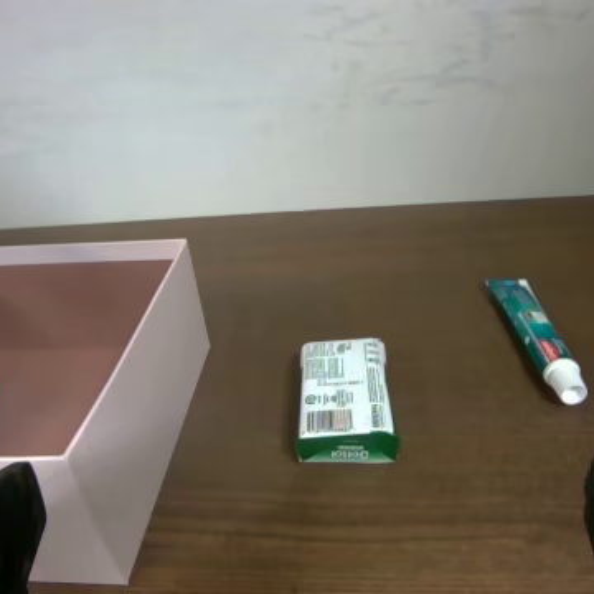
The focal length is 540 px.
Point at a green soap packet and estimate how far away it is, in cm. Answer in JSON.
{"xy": [345, 434], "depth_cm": 29.1}
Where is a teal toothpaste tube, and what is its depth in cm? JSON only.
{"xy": [510, 289], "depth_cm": 42.0}
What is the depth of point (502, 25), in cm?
50.8
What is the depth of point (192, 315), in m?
0.373
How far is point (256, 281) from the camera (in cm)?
49.6
